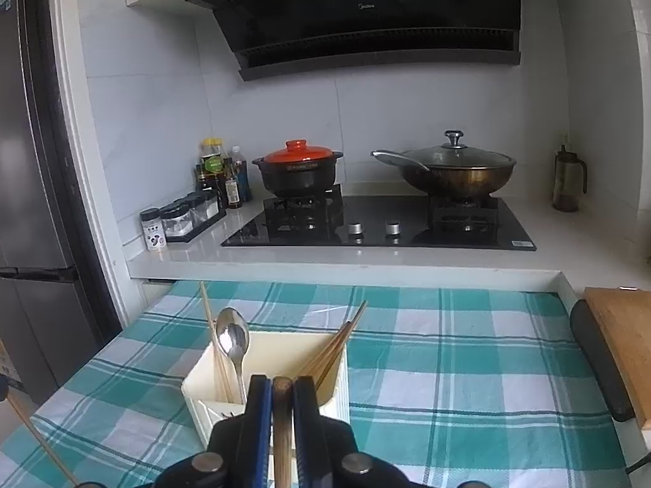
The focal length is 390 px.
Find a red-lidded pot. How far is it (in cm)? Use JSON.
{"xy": [301, 170], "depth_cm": 97.1}
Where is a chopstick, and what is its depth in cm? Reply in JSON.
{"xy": [224, 386], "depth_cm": 45.1}
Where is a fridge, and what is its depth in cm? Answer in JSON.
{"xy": [0, 155], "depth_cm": 93.5}
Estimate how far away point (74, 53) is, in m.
0.718
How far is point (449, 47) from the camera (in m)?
0.900
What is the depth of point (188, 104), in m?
1.212
